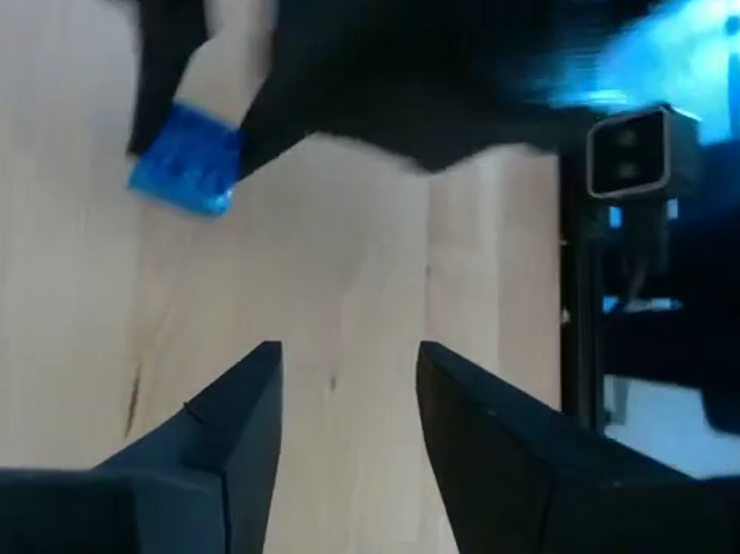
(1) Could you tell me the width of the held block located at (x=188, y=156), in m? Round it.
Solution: 0.03 metres
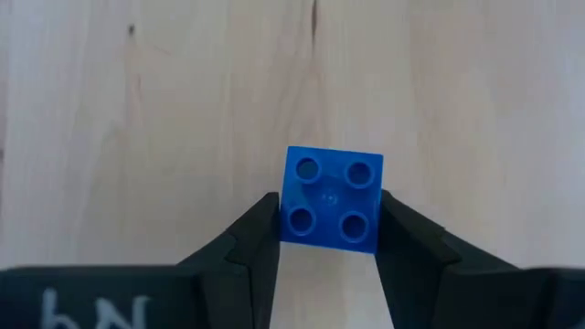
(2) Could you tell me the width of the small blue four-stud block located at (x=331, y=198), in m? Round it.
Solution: 0.03 metres
